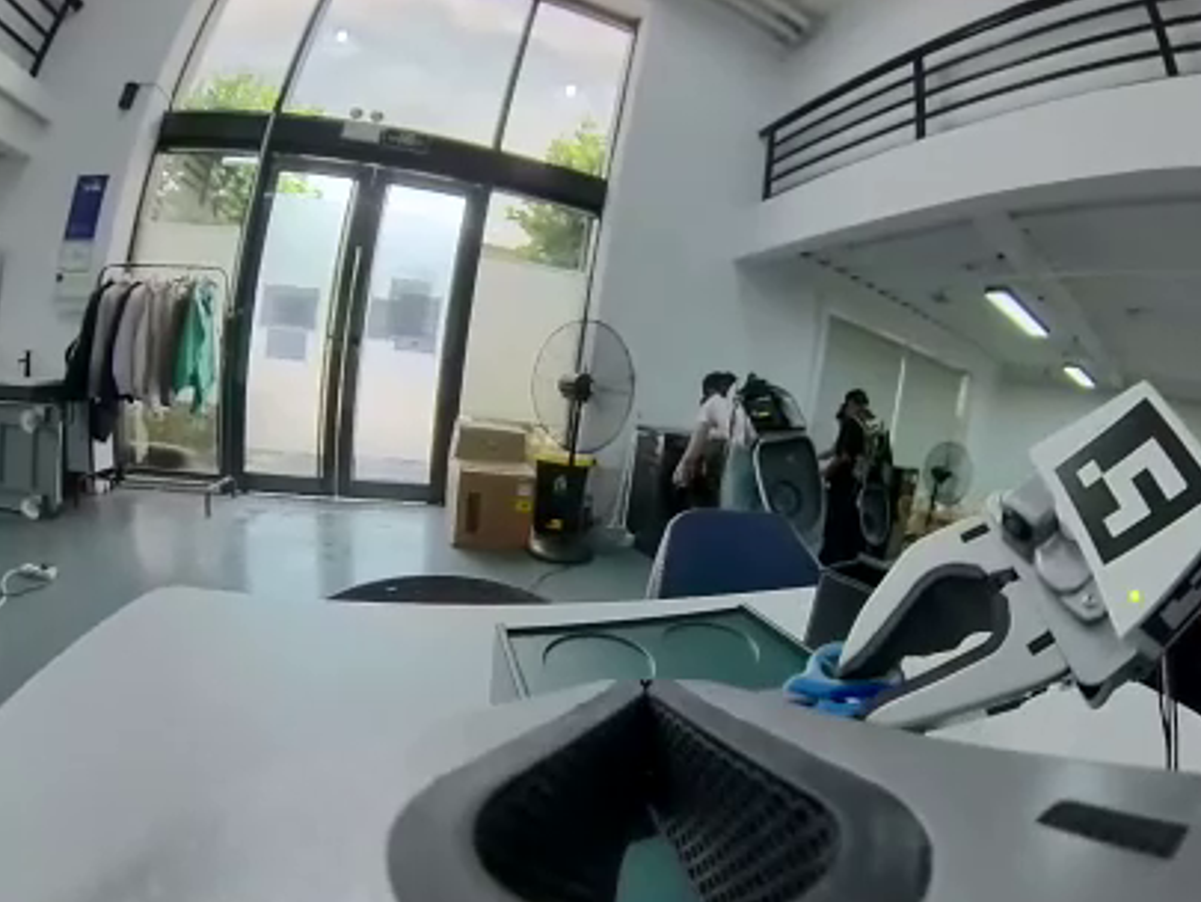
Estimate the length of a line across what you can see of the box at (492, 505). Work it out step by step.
Physical size: about 49.5 cm
Edge pixels: (448, 503), (528, 508)
Size in the image = sqrt((528 - 448)^2 + (508 - 503)^2) = 80 px
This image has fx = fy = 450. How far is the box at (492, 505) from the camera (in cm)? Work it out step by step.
Distance from the camera = focal length * physical size / size in the image = 450 * 49.5 / 80 = 278.4 cm
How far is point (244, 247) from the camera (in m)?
2.414
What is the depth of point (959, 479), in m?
5.063
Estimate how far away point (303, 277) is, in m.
2.698
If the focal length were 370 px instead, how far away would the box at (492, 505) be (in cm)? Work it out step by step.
Distance from the camera = focal length * physical size / size in the image = 370 * 49.5 / 80 = 228.9 cm
